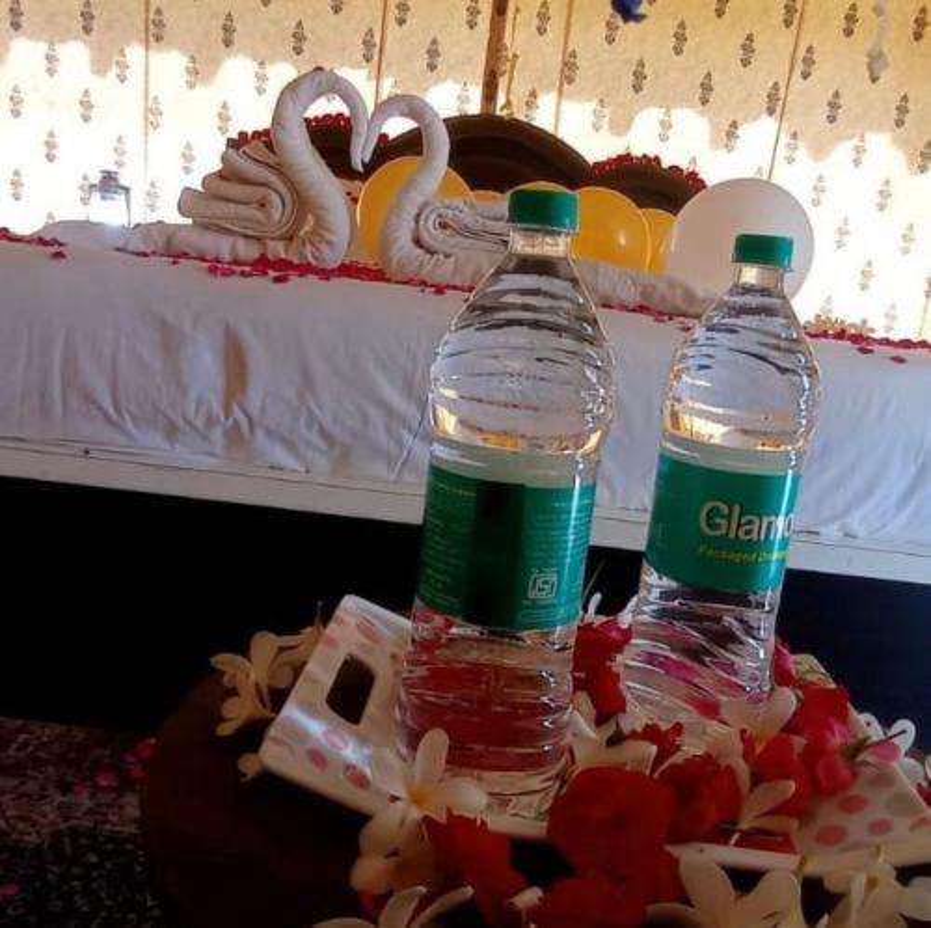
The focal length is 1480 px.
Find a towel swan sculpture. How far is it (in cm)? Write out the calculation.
Position in the image: (492, 224)
Opposite edges: (362, 153), (701, 313)
Apparent span = √((701 - 362)² + (313 - 153)²) = 375 px
Real span ≈ 67.5 cm
Depth = focal length × real span / apparent span = 1480 × 67.5 / 375 = 266.4 cm
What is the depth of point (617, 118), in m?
4.25
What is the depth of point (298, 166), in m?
2.63
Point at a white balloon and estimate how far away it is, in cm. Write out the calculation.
Position in the image: (732, 220)
Opposite edges: (667, 246), (807, 217)
Apparent span = √((807 - 667)² + (246 - 217)²) = 143 px
Real span ≈ 31.3 cm
Depth = focal length × real span / apparent span = 1480 × 31.3 / 143 = 323.9 cm
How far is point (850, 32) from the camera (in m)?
4.16
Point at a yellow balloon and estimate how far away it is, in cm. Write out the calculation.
Position in the image: (390, 192)
Opposite edges: (356, 218), (449, 168)
Apparent span = √((449 - 356)² + (218 - 168)²) = 106 px
Real span ≈ 23.2 cm
Depth = focal length × real span / apparent span = 1480 × 23.2 / 106 = 323.9 cm
